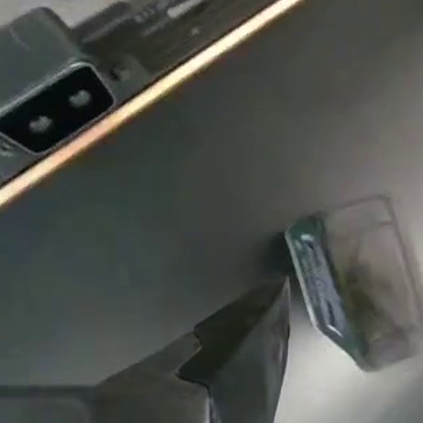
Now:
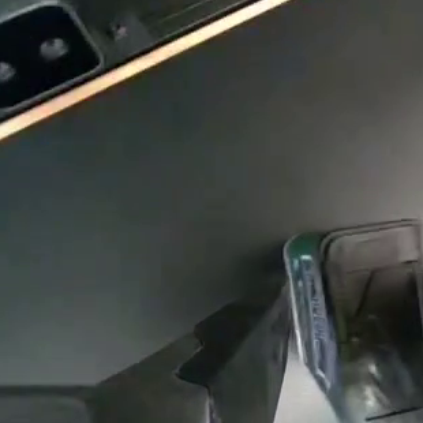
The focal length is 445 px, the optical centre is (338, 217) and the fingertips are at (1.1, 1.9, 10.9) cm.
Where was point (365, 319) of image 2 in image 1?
[359, 273]
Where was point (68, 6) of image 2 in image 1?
[92, 65]
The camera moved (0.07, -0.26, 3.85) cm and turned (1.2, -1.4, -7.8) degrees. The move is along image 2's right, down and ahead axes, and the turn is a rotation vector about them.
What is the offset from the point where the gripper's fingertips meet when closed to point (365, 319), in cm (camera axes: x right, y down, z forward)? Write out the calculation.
Match in image 1: (359, 273)
Lens distortion: small
With the camera's turn undone = (359, 273) rotated by (-1.2, 1.4, 7.8) degrees = (361, 286)
Parallax in y = 286 - 319 = -33 px
Pixels from centre = 286 - 217 = 69 px
Depth = (focal length × move down - pixels from centre × move ahead) / parallax = (445 × (-0.26) - 69 × 3.85) / (-33) = (-115.7 - 265.65) / (-33) = -381.35 / (-33) = 11.6 cm
Right of the camera = (x - centre x) × depth / focal length = (365 - 338) × 11.6 / 445 = 0.7 cm
Down from the camera = (y - centre y) × depth / focal length = (319 - 217) × 11.6 / 445 = 2.7 cm
From the fingertips = (right, down, depth) - fingertips = (0.7, 2.7, 11.6) - (1.1, 1.9, 10.9) = (-0.4, 0.8, 0.7) cm
Would the fingertips close on that exact spot? maybe
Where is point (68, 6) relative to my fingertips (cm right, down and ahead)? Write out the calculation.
Match in image 1: (92, 65)
Lens distortion: small
With the camera's turn undone = (92, 65) rotated by (-1.2, 1.4, 7.8) degrees = (129, 47)
Parallax in x = 129 - 68 = 61 px
Pixels from centre = 129 - 338 = -209 px
Depth = (focal length × move right - pixels from centre × move ahead) / parallax = (445 × 0.07 - (-209) × 3.85) / 61 = (31.15 - (-804.65)) / 61 = 835.8 / 61 = 13.7 cm
Right of the camera = (x - centre x) × depth / focal length = (68 - 338) × 13.7 / 445 = -8.3 cm
Down from the camera = (y - centre y) × depth / focal length = (6 - 217) × 13.7 / 445 = -6.5 cm
From the fingertips = (right, down, depth) - fingertips = (-8.3, -6.5, 13.7) - (1.1, 1.9, 10.9) = (-9.4, -8.4, 2.8) cm
Would the fingertips close on that exact spot? no
